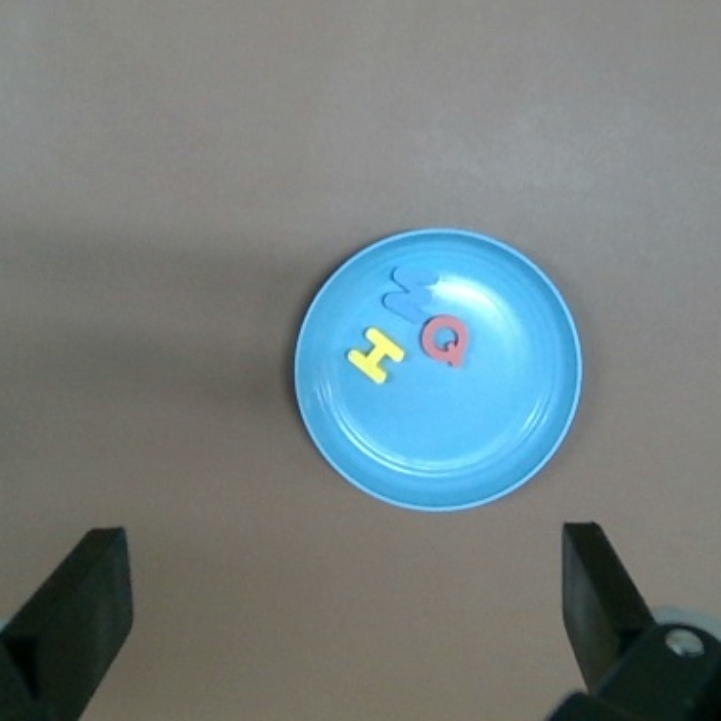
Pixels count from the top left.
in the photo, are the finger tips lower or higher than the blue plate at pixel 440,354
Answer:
lower
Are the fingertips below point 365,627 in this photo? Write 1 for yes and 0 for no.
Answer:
0
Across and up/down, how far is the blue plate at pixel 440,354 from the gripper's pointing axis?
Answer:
right 45 mm, down 43 mm
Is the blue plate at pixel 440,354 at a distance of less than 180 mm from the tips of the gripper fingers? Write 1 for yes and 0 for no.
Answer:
0
